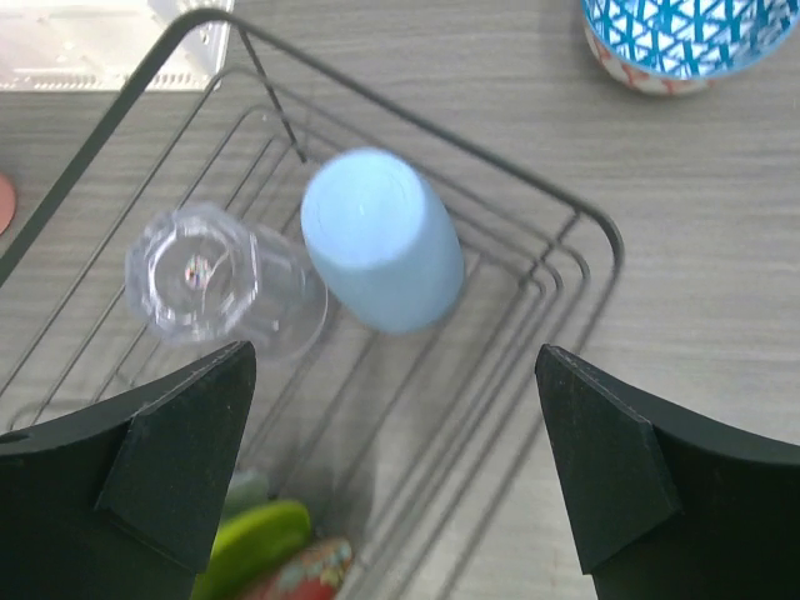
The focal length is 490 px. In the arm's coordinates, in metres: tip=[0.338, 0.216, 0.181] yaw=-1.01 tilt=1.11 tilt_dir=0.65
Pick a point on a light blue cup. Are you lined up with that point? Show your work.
Light blue cup: at (379, 231)
Spot straight below the gripper: (440, 386)
Error right in the image ≈ -0.011 m
Error up in the image ≈ 0.053 m
Image right, in the arm's axes = (cos(yaw), sin(yaw)) = (cos(-1.01), sin(-1.01)) = (0.532, -0.847)
Image up, in the arm's axes = (-sin(yaw), cos(yaw)) = (0.847, 0.532)
Move = error right × image right + error up × image up = -0.011 × (0.532, -0.847) + 0.053 × (0.847, 0.532) = (0.039, 0.038) m
New position = tip + move = (0.338, 0.216) + (0.039, 0.038) = (0.377, 0.254) m
Length of the move = √(0.039² + 0.038²) = 0.054 m
Lined up (within 0.02 m)? 0.054 ≥ 0.02, so no
